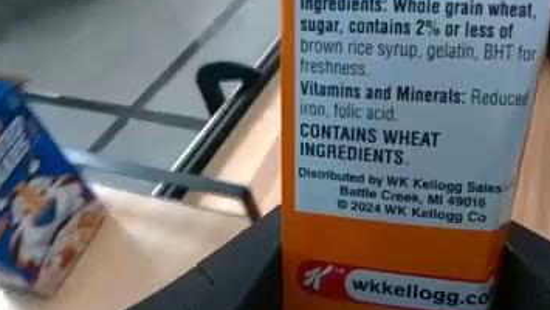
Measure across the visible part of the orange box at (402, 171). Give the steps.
Actual size ≈ 3.6 cm
Edge pixels: (282, 171), (516, 171)
Apparent size = 516 − 282 = 234 px
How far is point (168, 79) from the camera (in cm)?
244.4
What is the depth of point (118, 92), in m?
2.435
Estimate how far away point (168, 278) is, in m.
0.317
